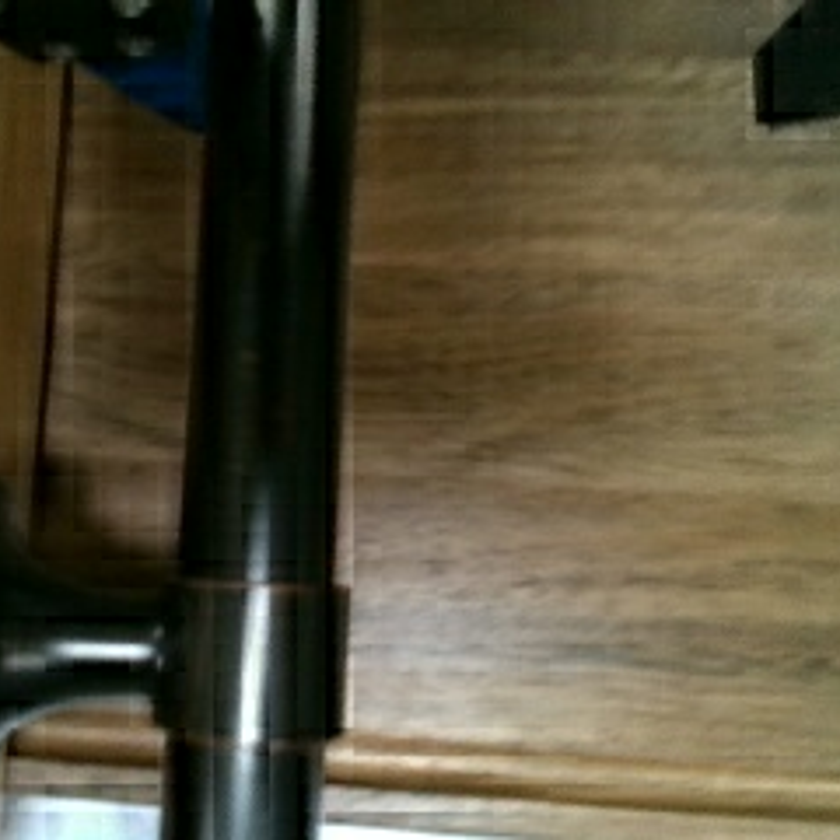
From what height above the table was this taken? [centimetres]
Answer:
The camera is at 21.1 centimetres.
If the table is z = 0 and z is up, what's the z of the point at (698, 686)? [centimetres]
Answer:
It's 0.0 centimetres up.
